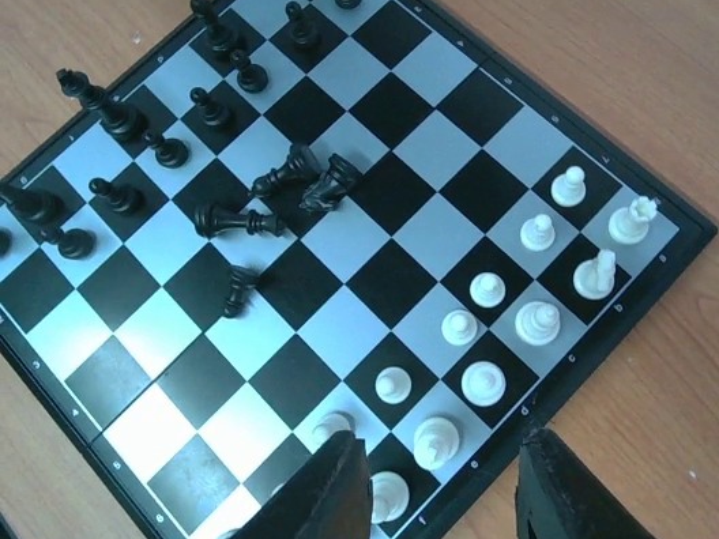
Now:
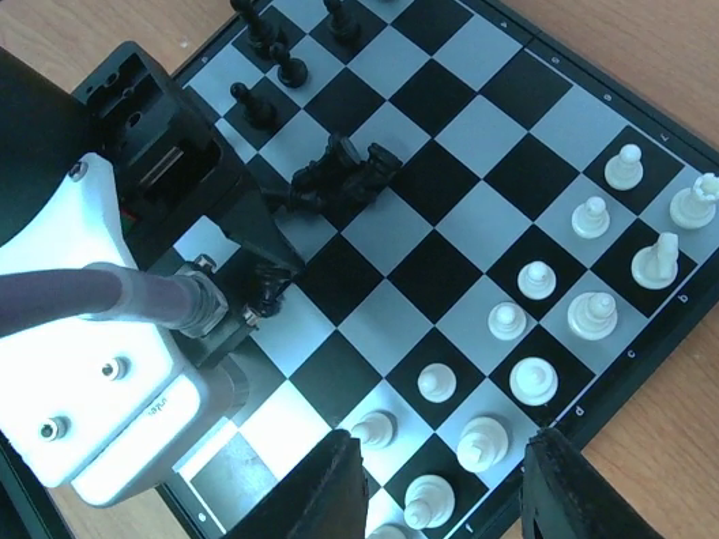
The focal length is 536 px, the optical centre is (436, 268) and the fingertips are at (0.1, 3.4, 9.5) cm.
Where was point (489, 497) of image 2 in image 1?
[440, 492]
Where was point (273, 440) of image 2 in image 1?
[232, 441]
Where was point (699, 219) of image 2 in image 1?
[634, 236]
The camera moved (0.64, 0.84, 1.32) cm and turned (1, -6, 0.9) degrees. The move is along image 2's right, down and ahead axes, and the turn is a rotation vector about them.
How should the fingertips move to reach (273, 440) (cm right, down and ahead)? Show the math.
In image 1: (232, 441)
Lens distortion: small
Without the rotation = (232, 441) rotated by (-1, 6, -0.9) degrees = (296, 448)
Parallax in x = 296 - 273 = 23 px
Pixels from centre = 296 - 436 = -140 px
Depth = (focal length · move right - pixels from centre · move ahead) / parallax = (536 · 0.64 - (-140) · 1.32) / 23 = (343.04 - (-184.8)) / 23 = 527.84 / 23 = 22.9 cm
Right of the camera = (x - centre x) · depth / focal length = (273 - 436) · 22.9 / 536 = -7.0 cm
Down from the camera = (y - centre y) · depth / focal length = (440 - 268) · 22.9 / 536 = 7.3 cm
Offset = (right, down, depth) - fingertips = (-7.0, 7.3, 22.9) - (0.1, 3.4, 9.5) = (-7.1, 3.9, 13.4) cm
Would closing now pinch that exact spot? no
